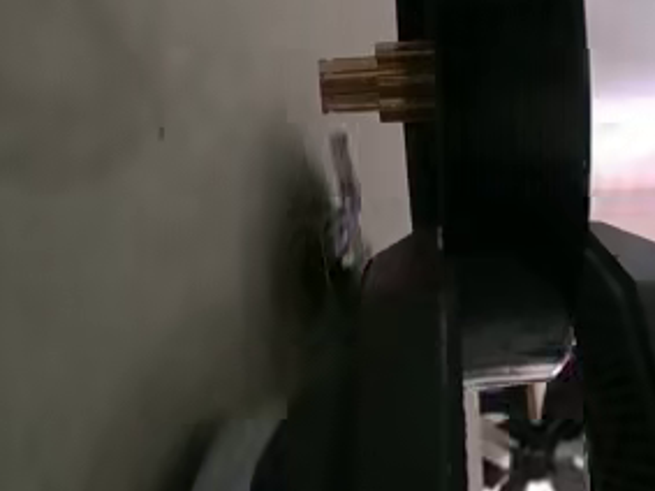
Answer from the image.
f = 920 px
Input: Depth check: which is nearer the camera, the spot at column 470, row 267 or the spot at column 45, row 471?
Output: The spot at column 470, row 267
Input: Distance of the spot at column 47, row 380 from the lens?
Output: 115 mm
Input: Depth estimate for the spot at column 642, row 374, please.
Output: 68 mm
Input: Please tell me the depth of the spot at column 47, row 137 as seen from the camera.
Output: 116 mm
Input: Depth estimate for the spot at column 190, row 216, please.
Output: 161 mm
